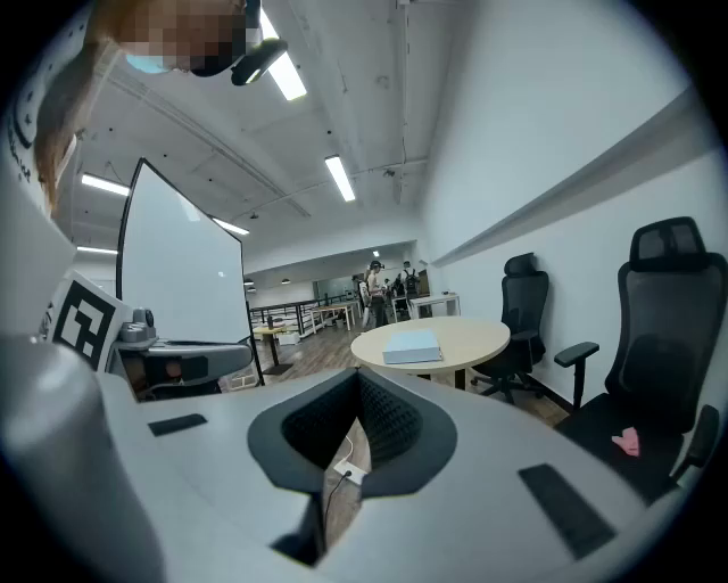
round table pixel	(478, 336)
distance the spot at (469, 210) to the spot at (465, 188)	0.25m
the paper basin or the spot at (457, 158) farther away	no paper basin in view
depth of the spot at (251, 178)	2.51m
